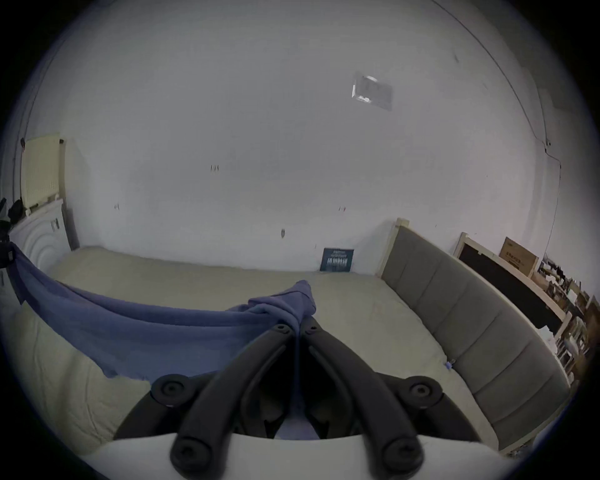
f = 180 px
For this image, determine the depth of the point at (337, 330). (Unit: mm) 552 millimeters
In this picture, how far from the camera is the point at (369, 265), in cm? 99.0 centimeters
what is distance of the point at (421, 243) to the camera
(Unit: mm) 679 millimeters
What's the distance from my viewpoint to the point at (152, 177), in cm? 62.2 centimeters
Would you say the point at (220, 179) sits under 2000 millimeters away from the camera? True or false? True
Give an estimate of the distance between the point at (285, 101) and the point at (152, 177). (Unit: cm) 70.6 centimeters
